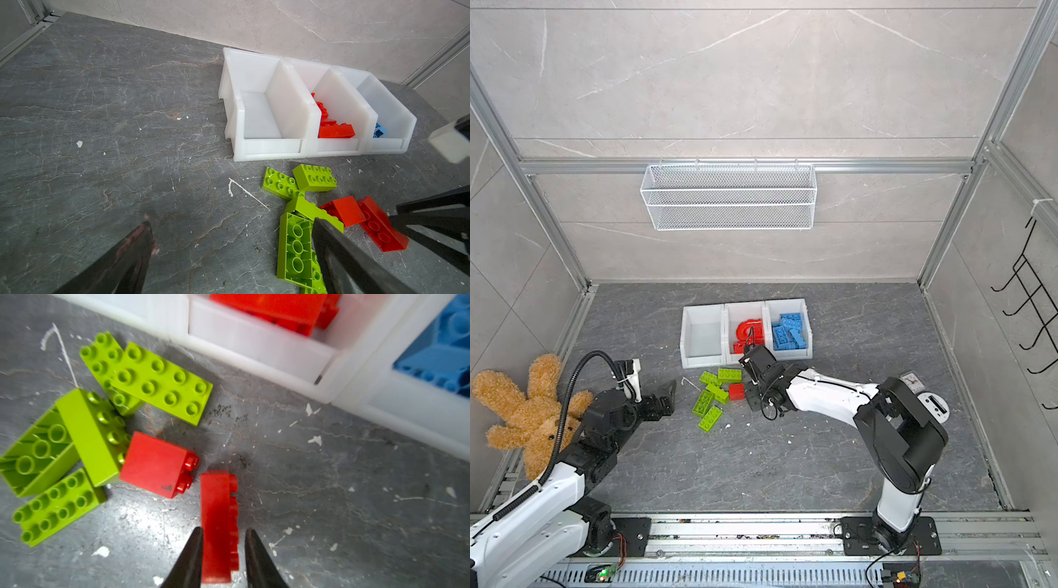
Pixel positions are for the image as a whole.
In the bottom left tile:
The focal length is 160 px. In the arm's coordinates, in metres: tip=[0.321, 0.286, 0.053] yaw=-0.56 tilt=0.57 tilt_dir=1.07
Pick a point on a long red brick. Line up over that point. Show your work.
Long red brick: at (218, 497)
Where the gripper would land: (224, 528)
Offset right in the image ≈ -0.004 m
Offset up in the image ≈ 0.016 m
Image right, in the arm's axes = (cos(yaw), sin(yaw)) = (cos(-0.56), sin(-0.56)) = (0.847, -0.531)
Image up, in the arm's axes = (-sin(yaw), cos(yaw)) = (0.531, 0.847)
Move = offset right × image right + offset up × image up = -0.004 × (0.847, -0.531) + 0.016 × (0.531, 0.847) = (0.005, 0.016) m
New position = tip + move = (0.321, 0.286) + (0.005, 0.016) = (0.326, 0.302) m
Distance to move = √(0.005² + 0.016²) = 0.017 m
Lined up to begin with (within 0.02 m)? 0.017 < 0.02, so yes
